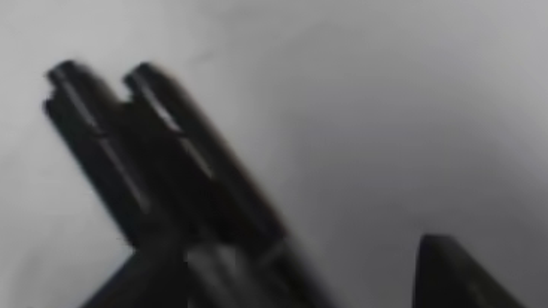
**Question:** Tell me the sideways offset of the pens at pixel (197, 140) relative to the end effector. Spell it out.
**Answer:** Two centimetres to the left.

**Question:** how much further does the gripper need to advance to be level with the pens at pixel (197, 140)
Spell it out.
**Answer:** Five centimetres.

